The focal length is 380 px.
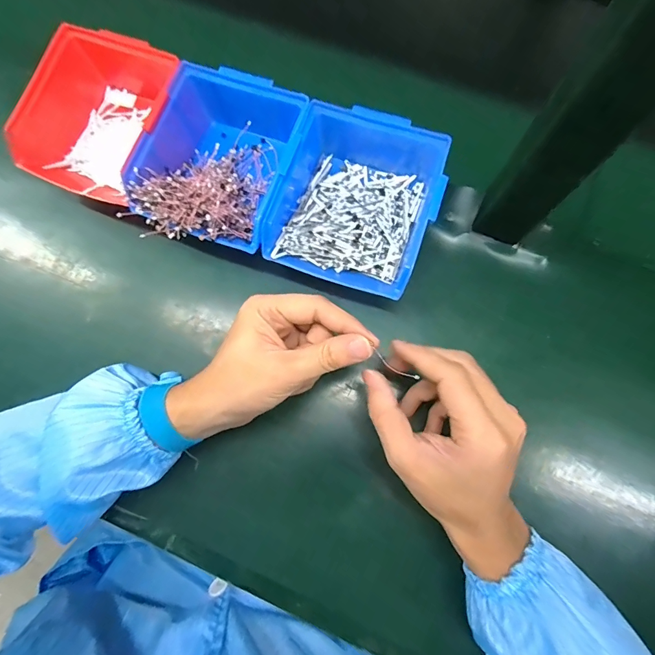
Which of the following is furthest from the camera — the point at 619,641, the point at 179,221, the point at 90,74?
the point at 90,74

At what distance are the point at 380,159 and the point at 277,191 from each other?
12.2cm

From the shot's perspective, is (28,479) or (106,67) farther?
(106,67)

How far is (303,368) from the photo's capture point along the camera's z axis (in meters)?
0.244

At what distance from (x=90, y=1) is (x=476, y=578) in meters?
0.961

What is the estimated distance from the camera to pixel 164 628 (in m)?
0.316

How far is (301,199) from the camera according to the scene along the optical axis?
13.63 inches

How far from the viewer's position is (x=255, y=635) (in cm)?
33.9

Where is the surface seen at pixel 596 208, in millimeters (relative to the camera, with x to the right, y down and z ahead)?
(423, -188, 599)

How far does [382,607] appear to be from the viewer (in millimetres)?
309

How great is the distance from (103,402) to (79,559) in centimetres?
29.7

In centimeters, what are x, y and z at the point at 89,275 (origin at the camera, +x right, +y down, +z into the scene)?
(-22.8, -5.0, 36.6)

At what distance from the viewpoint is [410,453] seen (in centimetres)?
24.2

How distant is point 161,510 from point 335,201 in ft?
1.022

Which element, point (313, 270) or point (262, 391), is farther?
point (313, 270)

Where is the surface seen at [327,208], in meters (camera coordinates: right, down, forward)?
(0.000, -0.109, 0.350)

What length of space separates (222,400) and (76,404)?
0.106 meters

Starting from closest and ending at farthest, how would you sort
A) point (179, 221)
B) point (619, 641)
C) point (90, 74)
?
point (619, 641) → point (179, 221) → point (90, 74)

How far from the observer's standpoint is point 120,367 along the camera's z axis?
1.020 feet

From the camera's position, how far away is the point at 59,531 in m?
0.271

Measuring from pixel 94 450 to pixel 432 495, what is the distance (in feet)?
0.726

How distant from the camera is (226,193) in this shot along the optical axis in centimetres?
33.3

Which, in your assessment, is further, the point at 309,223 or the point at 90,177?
the point at 90,177
